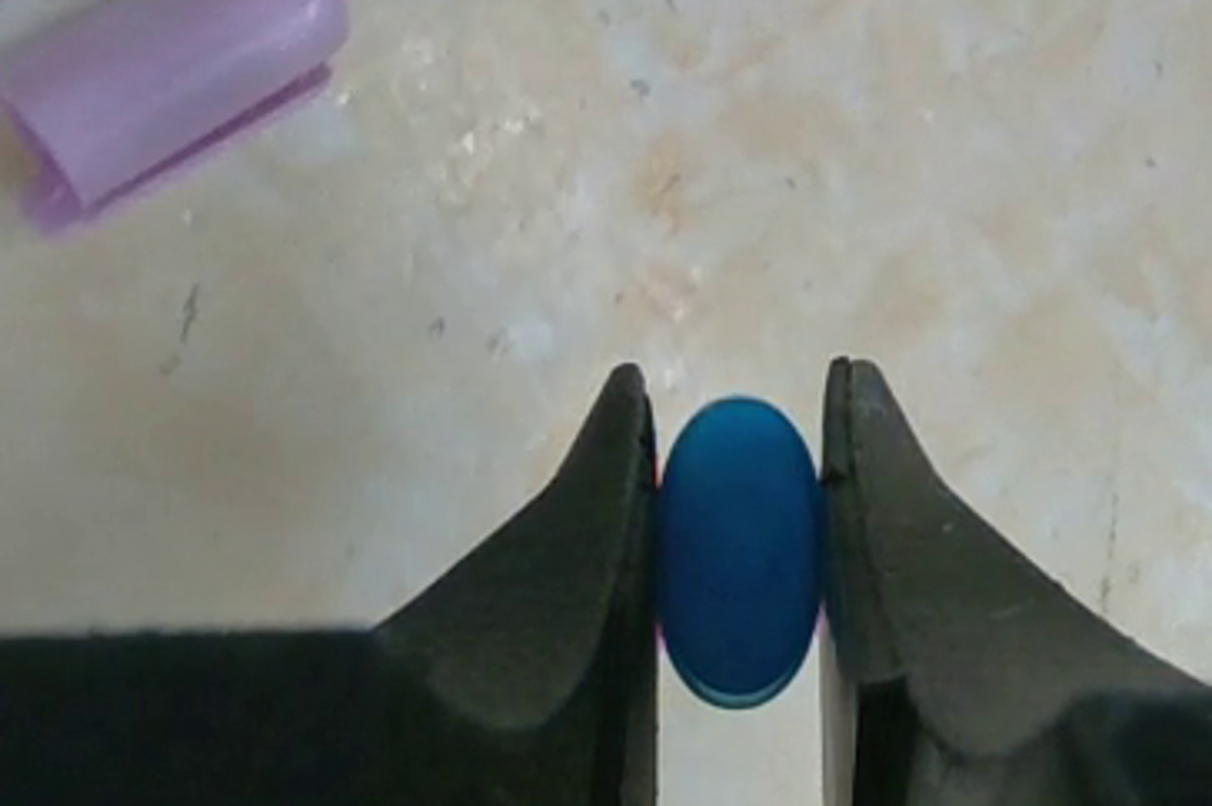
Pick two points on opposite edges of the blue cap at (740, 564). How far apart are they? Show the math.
Actual size ≈ 2.4 cm
Opposite edges: (740, 398), (740, 707)
Size in the image = 707 − 398 = 309 px
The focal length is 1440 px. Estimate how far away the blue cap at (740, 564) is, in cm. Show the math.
Distance from the camera = focal length × actual size / size in the image = 1440 × 2.4 / 309 = 11.2 cm
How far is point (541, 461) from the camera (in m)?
0.213
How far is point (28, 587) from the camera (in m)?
0.178
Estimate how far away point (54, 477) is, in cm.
17.9
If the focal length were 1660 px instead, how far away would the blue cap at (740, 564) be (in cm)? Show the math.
Distance from the camera = focal length × actual size / size in the image = 1660 × 2.4 / 309 = 12.9 cm
